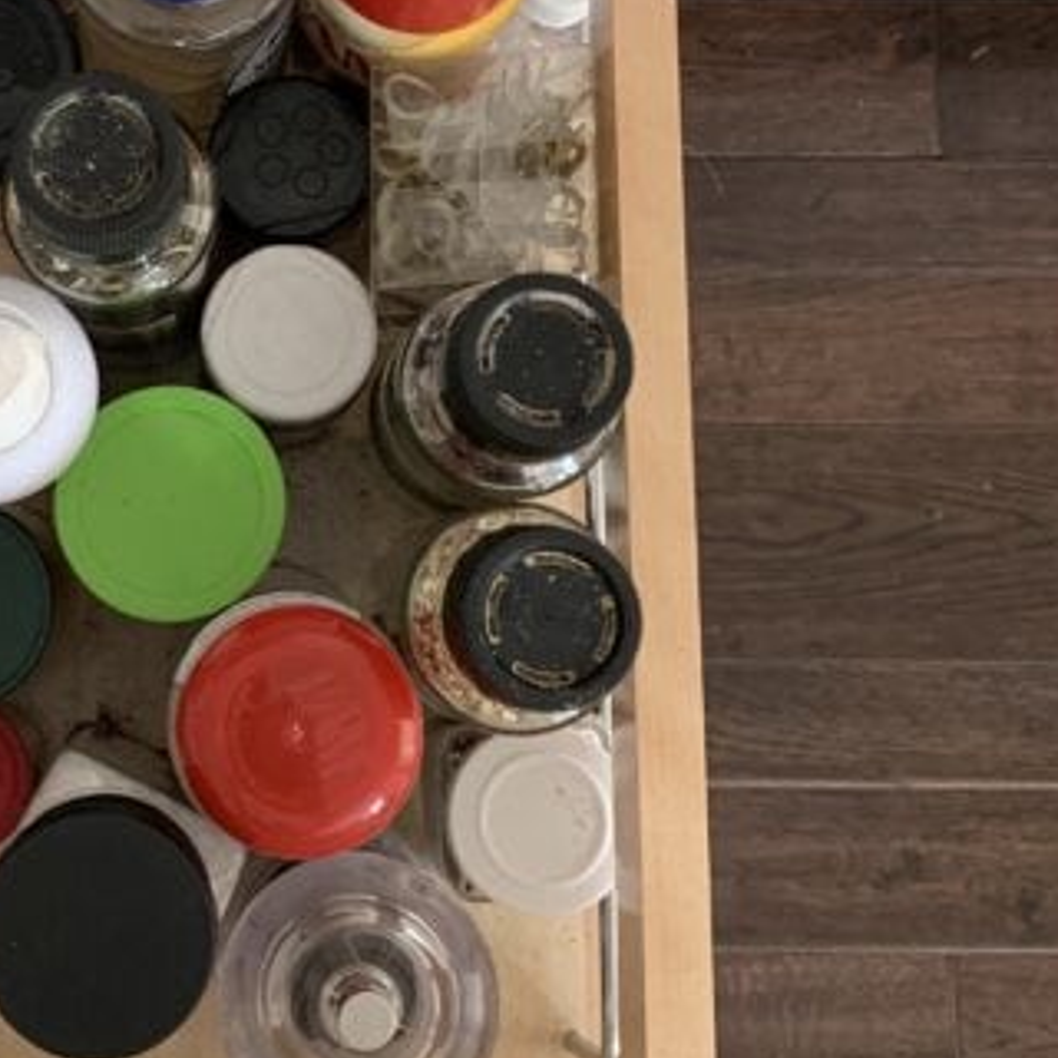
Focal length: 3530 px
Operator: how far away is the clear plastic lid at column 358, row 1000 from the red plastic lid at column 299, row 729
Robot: 8 cm.
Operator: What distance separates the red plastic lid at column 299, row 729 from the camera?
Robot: 79 cm.
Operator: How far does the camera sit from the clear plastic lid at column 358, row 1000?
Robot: 82 cm.
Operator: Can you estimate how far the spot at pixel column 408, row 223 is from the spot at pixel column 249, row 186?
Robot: 4 cm.
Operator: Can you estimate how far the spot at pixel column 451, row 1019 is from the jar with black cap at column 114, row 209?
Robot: 21 cm.
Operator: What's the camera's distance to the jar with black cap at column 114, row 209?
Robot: 81 cm.
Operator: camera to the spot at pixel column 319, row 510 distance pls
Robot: 88 cm.
